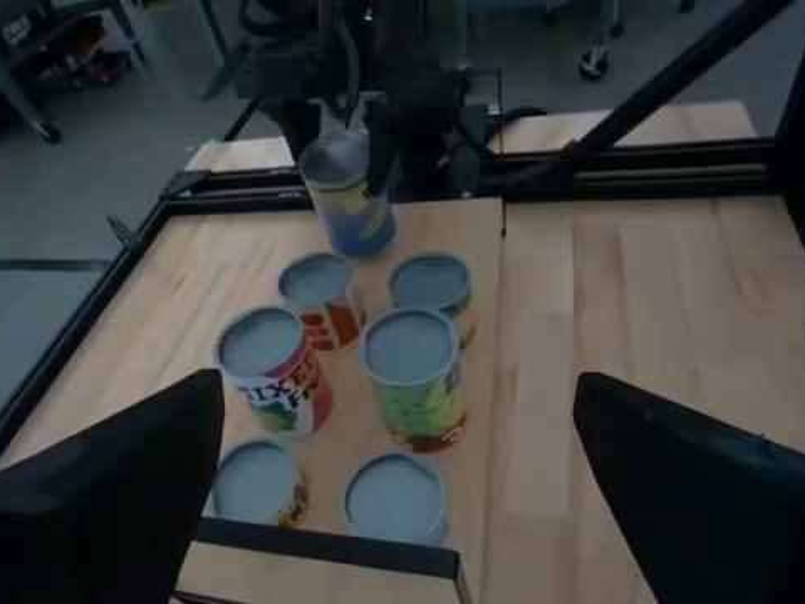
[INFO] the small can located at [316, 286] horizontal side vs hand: left
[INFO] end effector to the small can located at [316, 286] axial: 0.334 metres
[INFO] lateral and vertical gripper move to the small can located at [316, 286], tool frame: left by 0.050 metres and down by 0.082 metres
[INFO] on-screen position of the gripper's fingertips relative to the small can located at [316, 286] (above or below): below
